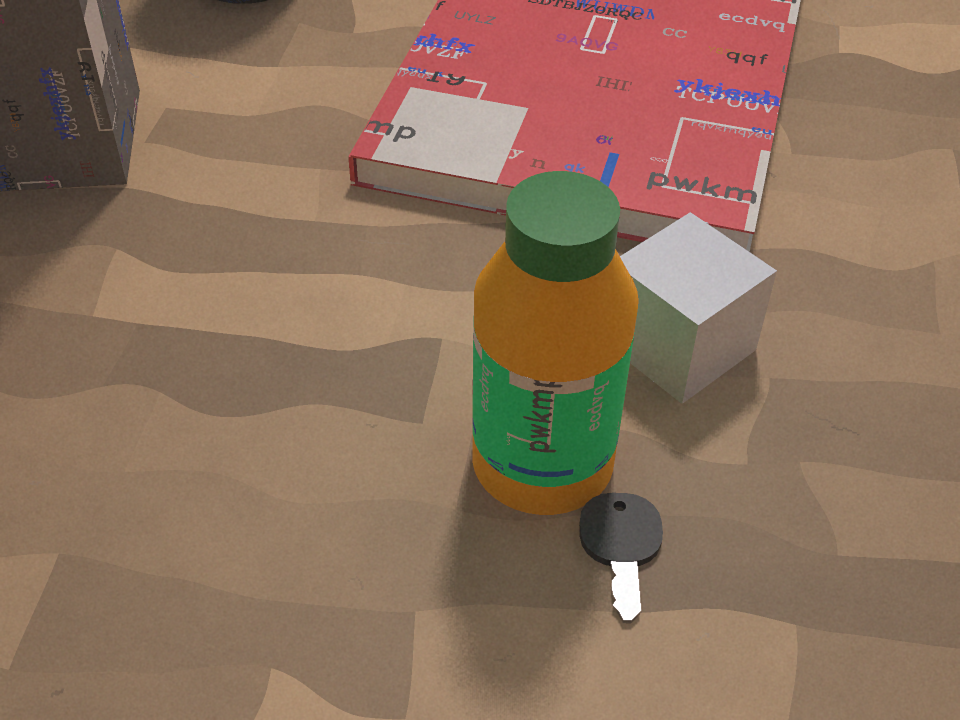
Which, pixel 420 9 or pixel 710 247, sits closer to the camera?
pixel 710 247

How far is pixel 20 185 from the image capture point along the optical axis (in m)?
0.485

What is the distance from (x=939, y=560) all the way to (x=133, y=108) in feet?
1.186

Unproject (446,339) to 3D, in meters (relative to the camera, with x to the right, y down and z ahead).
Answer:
(-0.012, -0.007, 0.435)

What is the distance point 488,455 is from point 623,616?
63 millimetres

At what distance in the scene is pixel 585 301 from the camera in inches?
12.81

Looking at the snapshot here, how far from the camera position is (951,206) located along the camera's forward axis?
0.488 metres

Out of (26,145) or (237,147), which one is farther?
(237,147)

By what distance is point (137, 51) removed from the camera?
55.4 centimetres

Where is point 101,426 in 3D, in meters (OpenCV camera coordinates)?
(-0.126, 0.022, 0.407)

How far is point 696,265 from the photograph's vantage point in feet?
1.333

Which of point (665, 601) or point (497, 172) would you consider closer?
point (665, 601)

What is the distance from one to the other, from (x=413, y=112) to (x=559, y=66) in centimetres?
7.0

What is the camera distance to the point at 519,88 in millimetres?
512

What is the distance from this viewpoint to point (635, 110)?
503mm

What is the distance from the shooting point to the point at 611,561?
1.214ft

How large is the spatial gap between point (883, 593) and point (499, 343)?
142mm
